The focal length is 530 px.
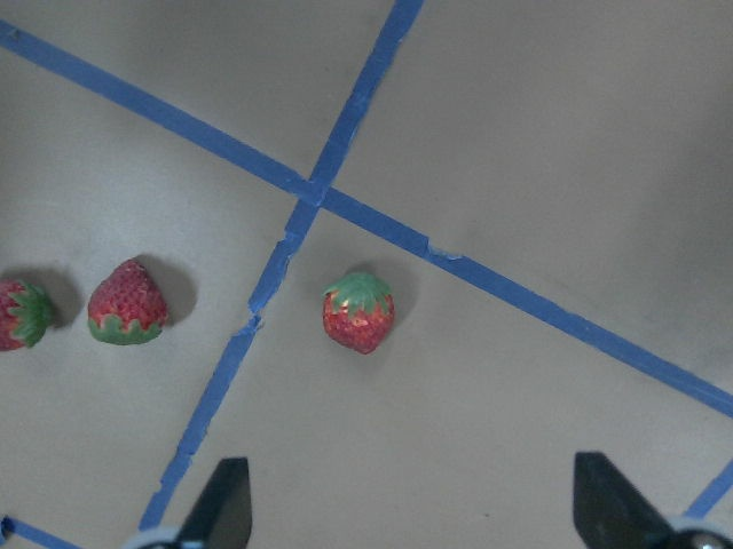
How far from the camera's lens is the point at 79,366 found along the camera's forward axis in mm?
253

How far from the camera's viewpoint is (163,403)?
0.844 feet

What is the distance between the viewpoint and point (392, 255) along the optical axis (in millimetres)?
234

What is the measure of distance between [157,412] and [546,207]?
205 millimetres

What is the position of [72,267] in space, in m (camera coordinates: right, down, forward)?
(-0.133, -0.004, 0.240)

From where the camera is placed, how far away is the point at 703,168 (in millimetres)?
219

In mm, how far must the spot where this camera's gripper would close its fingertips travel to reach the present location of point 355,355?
91

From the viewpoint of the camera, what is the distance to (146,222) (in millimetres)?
233

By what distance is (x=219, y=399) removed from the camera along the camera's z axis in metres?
0.26

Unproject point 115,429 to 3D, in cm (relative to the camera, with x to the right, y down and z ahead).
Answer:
(-12.5, 7.6, 26.2)

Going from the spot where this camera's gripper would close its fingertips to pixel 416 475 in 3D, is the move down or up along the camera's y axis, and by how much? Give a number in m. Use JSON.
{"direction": "down", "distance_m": 0.041}

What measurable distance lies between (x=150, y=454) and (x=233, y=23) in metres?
0.20

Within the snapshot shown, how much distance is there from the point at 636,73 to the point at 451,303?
0.391ft

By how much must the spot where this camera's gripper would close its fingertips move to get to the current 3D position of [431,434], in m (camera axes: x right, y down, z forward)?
(0.018, 0.019, 0.097)

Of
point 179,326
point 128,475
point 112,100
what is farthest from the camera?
point 128,475

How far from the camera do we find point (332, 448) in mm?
261

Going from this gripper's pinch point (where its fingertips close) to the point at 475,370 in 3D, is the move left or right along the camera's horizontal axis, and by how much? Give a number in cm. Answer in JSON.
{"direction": "right", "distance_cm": 3.8}

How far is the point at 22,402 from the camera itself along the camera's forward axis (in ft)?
0.85

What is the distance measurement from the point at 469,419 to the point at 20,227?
223mm

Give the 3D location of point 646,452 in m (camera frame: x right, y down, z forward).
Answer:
(0.135, 0.085, 0.256)

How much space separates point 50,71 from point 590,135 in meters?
0.22

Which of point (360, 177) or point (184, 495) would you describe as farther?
point (184, 495)

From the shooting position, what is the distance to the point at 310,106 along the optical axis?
0.714 feet

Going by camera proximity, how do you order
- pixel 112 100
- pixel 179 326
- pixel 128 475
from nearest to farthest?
1. pixel 112 100
2. pixel 179 326
3. pixel 128 475

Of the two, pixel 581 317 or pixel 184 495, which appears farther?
pixel 184 495

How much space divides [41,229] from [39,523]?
6.32 inches

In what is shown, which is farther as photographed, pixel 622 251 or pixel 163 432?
pixel 163 432
